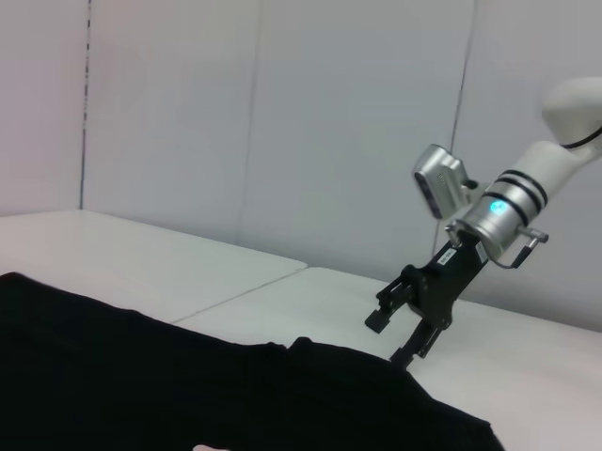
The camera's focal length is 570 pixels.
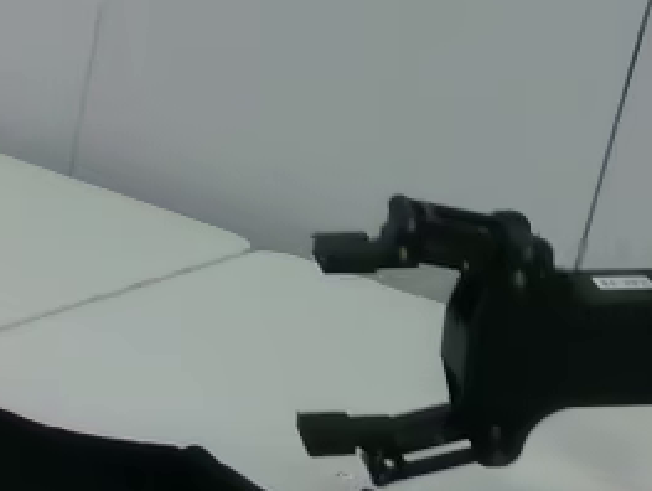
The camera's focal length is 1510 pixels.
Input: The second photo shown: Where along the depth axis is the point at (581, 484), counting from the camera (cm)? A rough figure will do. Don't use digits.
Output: seventy centimetres
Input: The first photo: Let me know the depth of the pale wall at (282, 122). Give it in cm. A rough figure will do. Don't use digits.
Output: ninety-eight centimetres
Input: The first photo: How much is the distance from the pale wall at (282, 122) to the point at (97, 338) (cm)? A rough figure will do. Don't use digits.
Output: fifty-two centimetres
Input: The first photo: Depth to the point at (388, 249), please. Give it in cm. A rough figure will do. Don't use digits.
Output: ninety-four centimetres
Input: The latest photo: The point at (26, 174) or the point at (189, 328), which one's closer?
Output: the point at (189, 328)
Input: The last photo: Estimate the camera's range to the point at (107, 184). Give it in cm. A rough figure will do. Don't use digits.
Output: one hundred three centimetres
